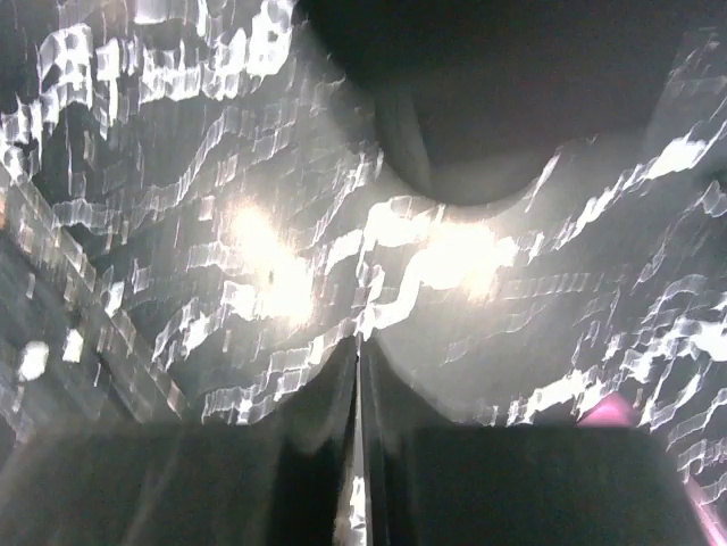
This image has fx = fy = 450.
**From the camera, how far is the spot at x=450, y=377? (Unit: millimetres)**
301

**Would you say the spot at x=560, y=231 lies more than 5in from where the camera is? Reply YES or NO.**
YES.

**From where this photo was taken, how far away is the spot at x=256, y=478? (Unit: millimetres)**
48

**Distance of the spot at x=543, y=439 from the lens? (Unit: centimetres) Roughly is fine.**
3

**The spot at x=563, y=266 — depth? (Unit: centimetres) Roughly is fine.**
28

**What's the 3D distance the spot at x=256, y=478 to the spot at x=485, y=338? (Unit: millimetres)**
264

